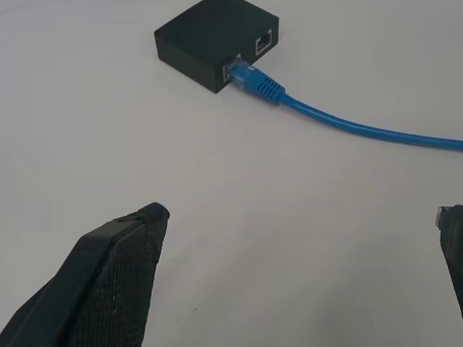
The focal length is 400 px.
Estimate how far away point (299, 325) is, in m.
0.138
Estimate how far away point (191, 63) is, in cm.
20.6
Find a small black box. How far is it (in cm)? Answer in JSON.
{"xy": [221, 30], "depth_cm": 21.2}
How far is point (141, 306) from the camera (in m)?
0.085
